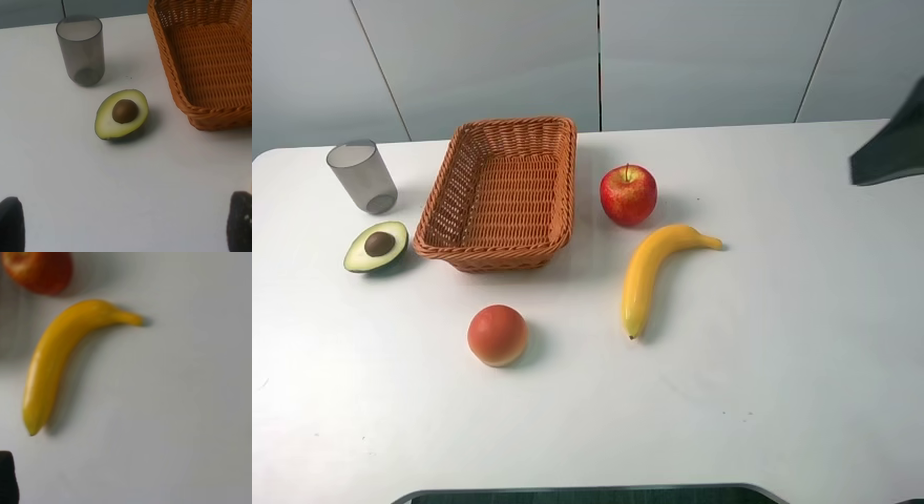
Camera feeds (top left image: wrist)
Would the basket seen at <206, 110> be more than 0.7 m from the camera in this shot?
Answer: no
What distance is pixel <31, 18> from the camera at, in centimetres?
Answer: 72 cm
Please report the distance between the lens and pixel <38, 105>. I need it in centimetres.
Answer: 47 cm
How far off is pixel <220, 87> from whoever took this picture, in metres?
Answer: 0.47 m
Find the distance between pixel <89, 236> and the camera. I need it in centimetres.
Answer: 34 cm
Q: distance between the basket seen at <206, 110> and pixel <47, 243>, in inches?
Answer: 11 in
